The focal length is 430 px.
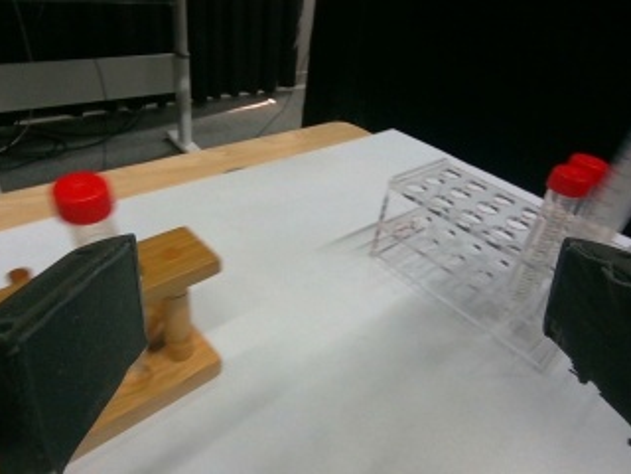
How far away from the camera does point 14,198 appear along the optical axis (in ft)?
1.318

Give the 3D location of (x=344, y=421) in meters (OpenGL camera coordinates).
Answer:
(0.016, -0.103, -0.238)

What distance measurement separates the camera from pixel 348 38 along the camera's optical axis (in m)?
1.368

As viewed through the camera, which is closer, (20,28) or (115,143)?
(20,28)

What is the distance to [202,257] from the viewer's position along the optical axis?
0.675ft

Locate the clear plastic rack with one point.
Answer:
(466,237)

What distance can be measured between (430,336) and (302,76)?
8.829 feet

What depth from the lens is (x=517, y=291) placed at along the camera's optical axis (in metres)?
0.283

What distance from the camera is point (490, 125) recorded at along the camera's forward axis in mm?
1035

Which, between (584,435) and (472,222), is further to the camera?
(472,222)

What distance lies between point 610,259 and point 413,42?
1.279 m

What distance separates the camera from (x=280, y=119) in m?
2.266

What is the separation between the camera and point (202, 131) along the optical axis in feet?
6.625

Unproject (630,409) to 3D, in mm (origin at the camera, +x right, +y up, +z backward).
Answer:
(50, -28, -69)

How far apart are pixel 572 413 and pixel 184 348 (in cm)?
23.5

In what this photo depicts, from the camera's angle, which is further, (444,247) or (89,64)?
(89,64)

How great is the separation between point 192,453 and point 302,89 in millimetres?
2717

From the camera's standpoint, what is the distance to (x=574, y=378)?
0.286 meters
